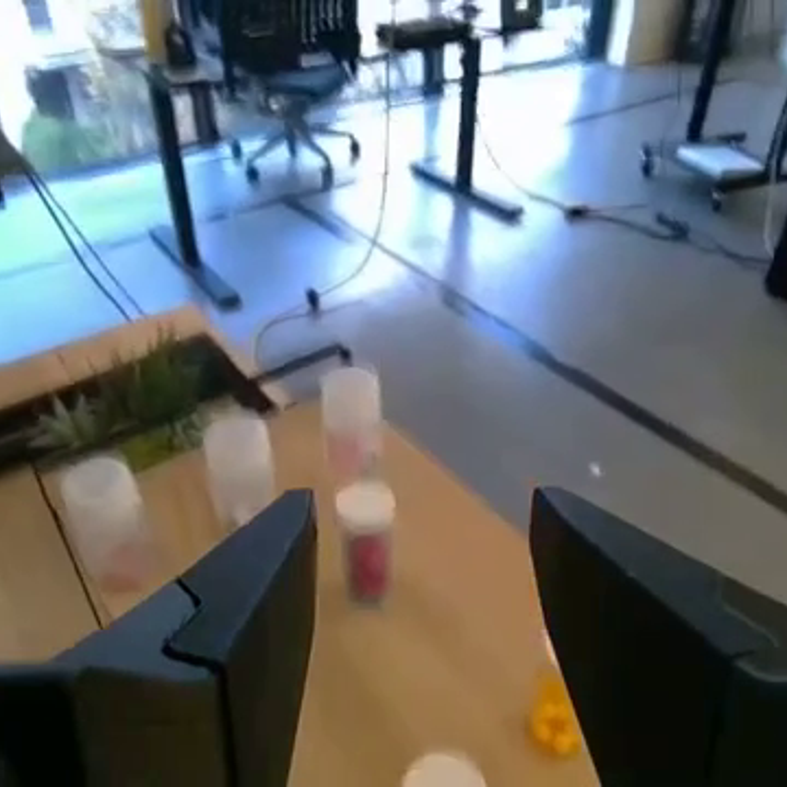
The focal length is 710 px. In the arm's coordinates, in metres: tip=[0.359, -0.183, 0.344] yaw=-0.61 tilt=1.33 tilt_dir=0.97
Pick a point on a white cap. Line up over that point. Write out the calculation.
White cap: pixel (366, 503)
Where the gripper would land: below the image
Offset right in the image ≈ -0.014 m
Offset up in the image ≈ 0.150 m
Image right, in the arm's axes = (cos(yaw), sin(yaw)) = (cos(-0.61), sin(-0.61)) = (0.820, -0.573)
Image up, in the arm's axes = (-sin(yaw), cos(yaw)) = (0.573, 0.820)
Move = offset right × image right + offset up × image up = -0.014 × (0.820, -0.573) + 0.150 × (0.573, 0.820) = (0.074, 0.131) m
Target = tip + move = (0.359, -0.183) + (0.074, 0.131) = (0.433, -0.052) m
Distance to move = √(0.074² + 0.131²) = 0.150 m
Lined up before moving (within 0.02 m)? 0.150 ≥ 0.02, so no
